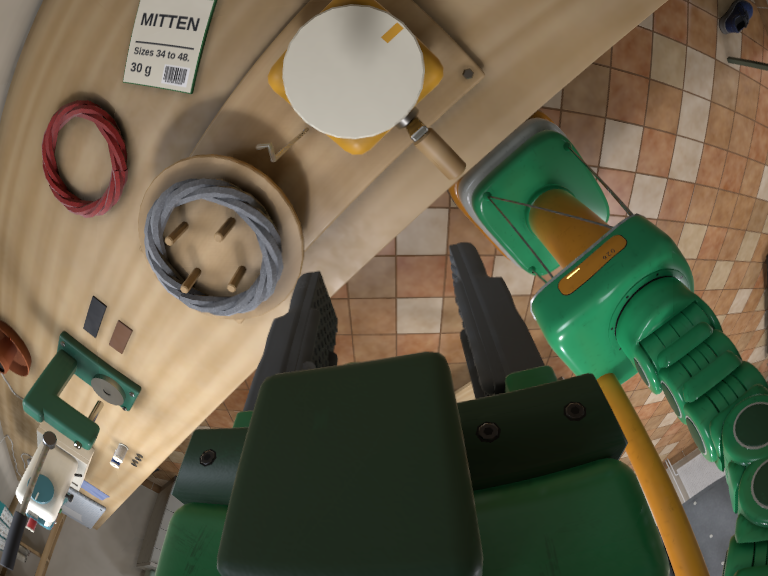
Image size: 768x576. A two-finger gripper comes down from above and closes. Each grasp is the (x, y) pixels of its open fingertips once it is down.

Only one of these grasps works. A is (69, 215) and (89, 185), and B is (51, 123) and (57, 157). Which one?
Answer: A

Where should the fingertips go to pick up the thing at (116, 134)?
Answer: [[97, 190], [108, 218]]

